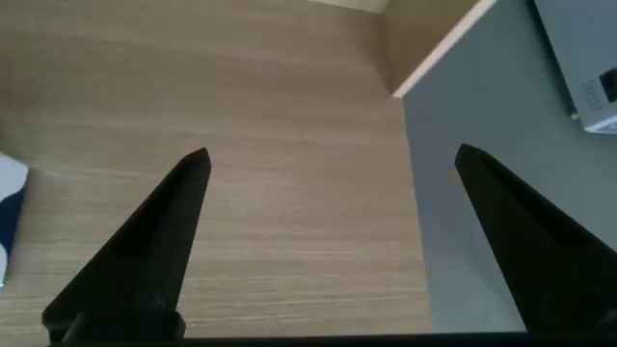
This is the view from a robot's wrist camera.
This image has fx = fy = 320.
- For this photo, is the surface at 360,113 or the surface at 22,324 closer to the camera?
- the surface at 22,324
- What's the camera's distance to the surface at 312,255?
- 13.6 inches
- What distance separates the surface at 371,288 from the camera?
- 13.8 inches
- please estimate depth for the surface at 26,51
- 13.4 inches
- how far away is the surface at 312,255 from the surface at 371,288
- 3.0 inches
